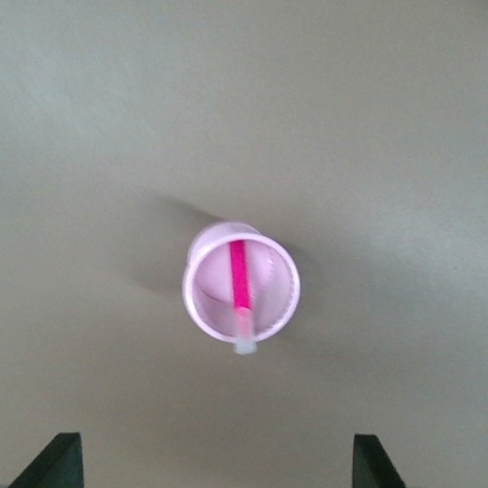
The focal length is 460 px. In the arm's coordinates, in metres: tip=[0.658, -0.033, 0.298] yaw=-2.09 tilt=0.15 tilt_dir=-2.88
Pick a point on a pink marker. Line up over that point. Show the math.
Pink marker: at (245, 344)
Where the gripper would land: (205, 313)
Offset right in the image: about 0.030 m
Offset up in the image: about -0.020 m
Image right, in the arm's axes = (cos(yaw), sin(yaw)) = (cos(-2.09), sin(-2.09)) = (-0.496, -0.868)
Image up, in the arm's axes = (-sin(yaw), cos(yaw)) = (0.868, -0.496)
Move = offset right * image right + offset up * image up = 0.030 * (-0.496, -0.868) + (-0.020) * (0.868, -0.496) = (-0.032, -0.016) m
Target = tip + move = (0.658, -0.033) + (-0.032, -0.016) = (0.626, -0.049) m
Distance to move = sqrt((-0.032)^2 + (-0.016)^2) = 0.036 m
Lined up before moving (within 0.02 m)? 0.036 >= 0.02, so no
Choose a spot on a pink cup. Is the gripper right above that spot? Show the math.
Pink cup: at (276, 278)
Where the gripper would land: (205, 313)
Offset right in the image: about 0.066 m
Offset up in the image: about 0.019 m
Image right, in the arm's axes = (cos(yaw), sin(yaw)) = (cos(-2.09), sin(-2.09)) = (-0.496, -0.868)
Image up, in the arm's axes = (-sin(yaw), cos(yaw)) = (0.868, -0.496)
Move = offset right * image right + offset up * image up = 0.066 * (-0.496, -0.868) + 0.019 * (0.868, -0.496) = (-0.016, -0.067) m
Target = tip + move = (0.658, -0.033) + (-0.016, -0.067) = (0.642, -0.100) m
Distance to move = sqrt((-0.016)^2 + (-0.067)^2) = 0.069 m
Lined up (within 0.02 m)? 0.069 >= 0.02, so no
